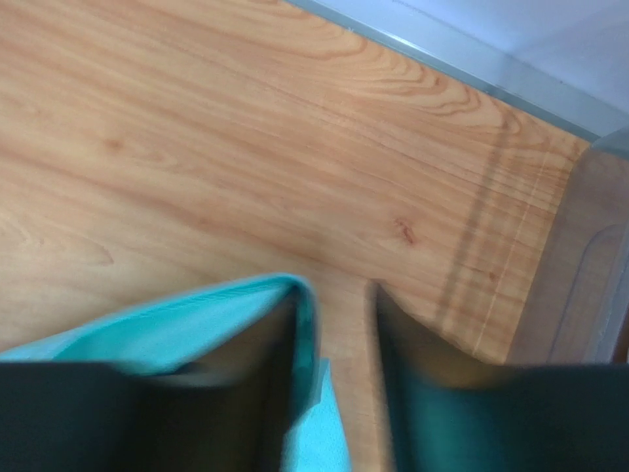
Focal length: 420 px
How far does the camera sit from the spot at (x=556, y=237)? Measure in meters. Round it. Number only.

0.23

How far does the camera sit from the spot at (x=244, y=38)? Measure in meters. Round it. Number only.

0.21

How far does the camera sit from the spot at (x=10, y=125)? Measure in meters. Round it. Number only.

0.19

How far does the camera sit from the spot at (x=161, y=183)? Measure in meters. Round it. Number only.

0.20

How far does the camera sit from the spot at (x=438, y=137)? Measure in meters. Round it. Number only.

0.23

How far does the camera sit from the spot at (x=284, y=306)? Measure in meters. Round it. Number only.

0.11

